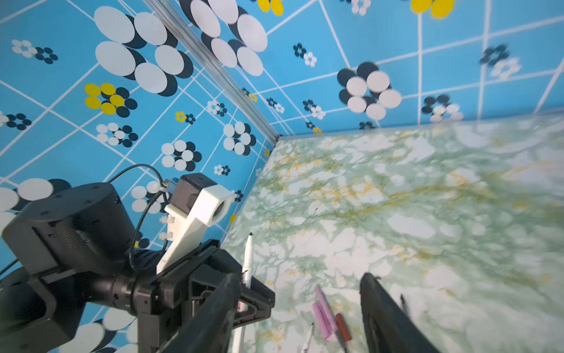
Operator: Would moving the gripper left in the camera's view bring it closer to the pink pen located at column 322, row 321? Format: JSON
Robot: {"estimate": "no"}
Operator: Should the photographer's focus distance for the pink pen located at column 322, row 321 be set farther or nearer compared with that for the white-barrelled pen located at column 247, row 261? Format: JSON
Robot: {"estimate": "farther"}
